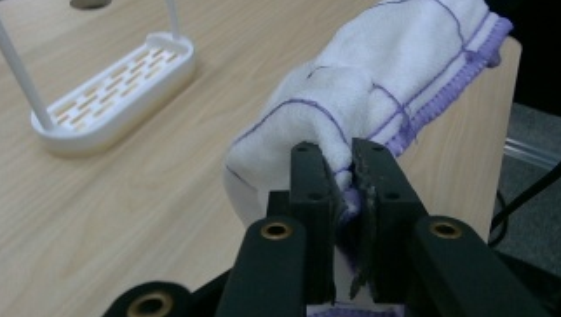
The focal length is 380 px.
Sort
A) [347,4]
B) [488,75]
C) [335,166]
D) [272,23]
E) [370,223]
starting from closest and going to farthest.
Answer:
1. [370,223]
2. [335,166]
3. [488,75]
4. [272,23]
5. [347,4]

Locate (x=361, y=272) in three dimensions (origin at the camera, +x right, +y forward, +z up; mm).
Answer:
(18, 86, -26)

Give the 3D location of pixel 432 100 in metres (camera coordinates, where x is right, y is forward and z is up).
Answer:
(0.063, 0.151, 0.024)

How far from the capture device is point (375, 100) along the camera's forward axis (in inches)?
5.37

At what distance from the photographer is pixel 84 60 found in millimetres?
407

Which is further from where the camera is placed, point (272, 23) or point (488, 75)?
point (272, 23)

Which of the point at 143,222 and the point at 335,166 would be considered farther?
the point at 143,222

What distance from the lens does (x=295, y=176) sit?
0.088 meters

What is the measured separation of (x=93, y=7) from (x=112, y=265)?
0.367 metres

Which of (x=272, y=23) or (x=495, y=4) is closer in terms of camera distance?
(x=495, y=4)

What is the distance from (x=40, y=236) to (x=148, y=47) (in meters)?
0.216

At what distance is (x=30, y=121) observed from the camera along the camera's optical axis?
343mm

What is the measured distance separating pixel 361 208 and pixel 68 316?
22.3 centimetres

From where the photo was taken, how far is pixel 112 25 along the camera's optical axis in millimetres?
455

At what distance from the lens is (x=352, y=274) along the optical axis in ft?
0.301

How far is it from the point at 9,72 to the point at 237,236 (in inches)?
11.68

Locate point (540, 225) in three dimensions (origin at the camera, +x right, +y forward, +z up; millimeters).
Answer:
(744, 1032, -193)

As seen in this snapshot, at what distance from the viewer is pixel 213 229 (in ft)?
0.914

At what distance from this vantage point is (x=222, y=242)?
27.1cm

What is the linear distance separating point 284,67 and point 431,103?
28.2 centimetres

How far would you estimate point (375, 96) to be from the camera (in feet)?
0.449

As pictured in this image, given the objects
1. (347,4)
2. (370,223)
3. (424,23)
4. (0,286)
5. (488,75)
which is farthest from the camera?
(347,4)

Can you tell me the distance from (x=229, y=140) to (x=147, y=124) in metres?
0.076
